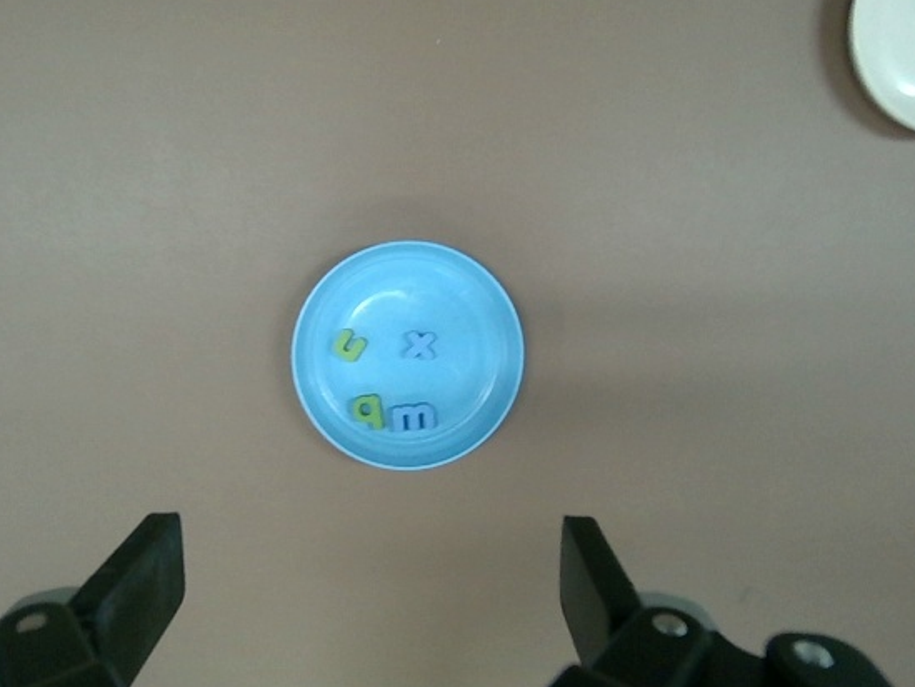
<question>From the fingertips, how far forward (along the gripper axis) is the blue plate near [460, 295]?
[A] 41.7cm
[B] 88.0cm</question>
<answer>A</answer>
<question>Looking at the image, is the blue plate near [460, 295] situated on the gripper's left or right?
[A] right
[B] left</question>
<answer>A</answer>
